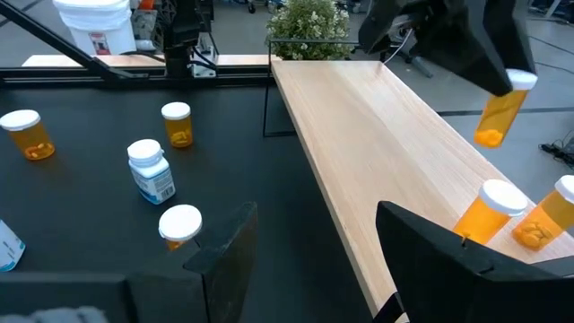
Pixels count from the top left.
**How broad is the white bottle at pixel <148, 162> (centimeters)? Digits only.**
4.9

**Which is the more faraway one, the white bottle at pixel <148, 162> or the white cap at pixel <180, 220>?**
white bottle

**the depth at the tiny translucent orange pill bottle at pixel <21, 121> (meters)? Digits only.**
0.419

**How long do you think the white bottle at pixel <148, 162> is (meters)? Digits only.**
0.089

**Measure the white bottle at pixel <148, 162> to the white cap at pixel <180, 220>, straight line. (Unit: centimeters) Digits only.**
10.4

